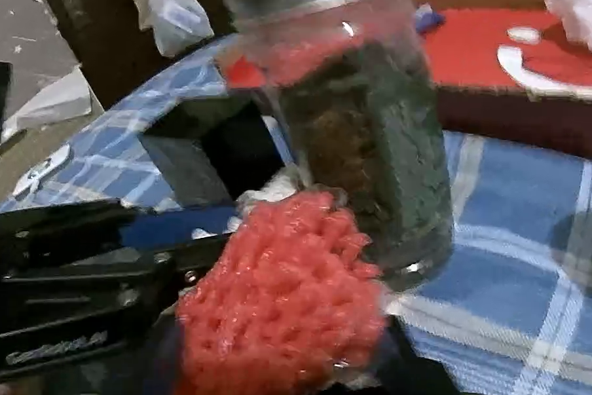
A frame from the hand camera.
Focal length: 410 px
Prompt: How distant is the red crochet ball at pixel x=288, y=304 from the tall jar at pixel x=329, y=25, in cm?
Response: Just about 8 cm.

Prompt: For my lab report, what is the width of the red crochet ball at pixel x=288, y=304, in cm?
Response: Approximately 6 cm.

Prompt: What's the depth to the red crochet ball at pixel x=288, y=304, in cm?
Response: 11 cm or so.

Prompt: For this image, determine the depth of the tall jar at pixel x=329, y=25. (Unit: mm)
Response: 98 mm or so.

